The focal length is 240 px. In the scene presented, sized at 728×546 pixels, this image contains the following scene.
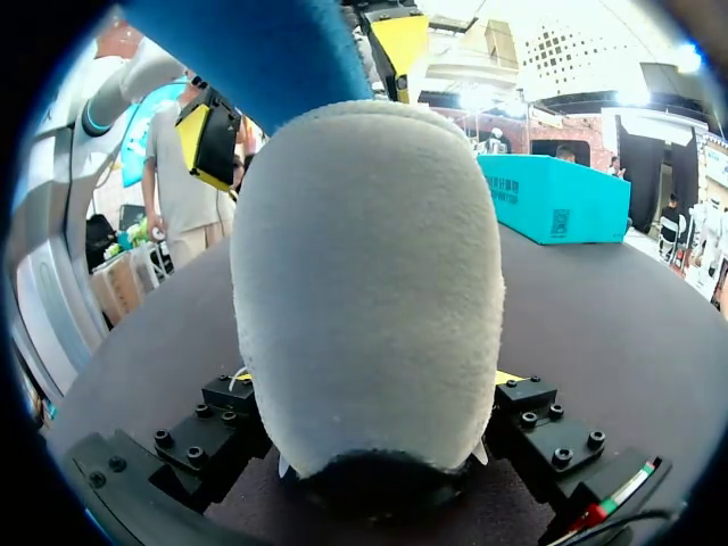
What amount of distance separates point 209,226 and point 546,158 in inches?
47.68

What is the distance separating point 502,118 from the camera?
4079 mm

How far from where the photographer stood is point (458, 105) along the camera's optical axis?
14.037 ft

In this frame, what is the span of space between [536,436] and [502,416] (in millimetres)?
19

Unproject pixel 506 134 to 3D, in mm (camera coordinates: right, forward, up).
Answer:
(2859, 4146, 3291)

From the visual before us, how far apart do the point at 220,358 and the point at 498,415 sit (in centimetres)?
18.4

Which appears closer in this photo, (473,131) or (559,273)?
(559,273)

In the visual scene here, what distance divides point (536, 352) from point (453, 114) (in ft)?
19.426

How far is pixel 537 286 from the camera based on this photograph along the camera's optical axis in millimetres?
211

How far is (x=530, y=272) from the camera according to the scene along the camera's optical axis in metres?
0.239

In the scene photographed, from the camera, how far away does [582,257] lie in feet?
0.869

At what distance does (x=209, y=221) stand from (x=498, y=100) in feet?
20.211

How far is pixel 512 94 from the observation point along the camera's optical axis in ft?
12.256

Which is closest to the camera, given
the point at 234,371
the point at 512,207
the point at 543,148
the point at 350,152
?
the point at 350,152

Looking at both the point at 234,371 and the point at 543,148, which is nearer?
the point at 234,371

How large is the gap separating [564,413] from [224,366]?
0.733 feet

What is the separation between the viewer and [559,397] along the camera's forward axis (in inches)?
3.88

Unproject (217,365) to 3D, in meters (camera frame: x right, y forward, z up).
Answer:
(-0.121, 0.140, -0.064)

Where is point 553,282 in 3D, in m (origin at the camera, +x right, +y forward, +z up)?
(0.190, 0.214, -0.003)

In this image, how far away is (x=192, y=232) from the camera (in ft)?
2.580

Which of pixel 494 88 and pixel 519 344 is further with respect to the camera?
pixel 494 88

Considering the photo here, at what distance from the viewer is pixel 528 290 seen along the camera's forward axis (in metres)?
0.205

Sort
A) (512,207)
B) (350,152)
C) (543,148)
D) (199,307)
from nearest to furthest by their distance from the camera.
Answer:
1. (350,152)
2. (199,307)
3. (512,207)
4. (543,148)
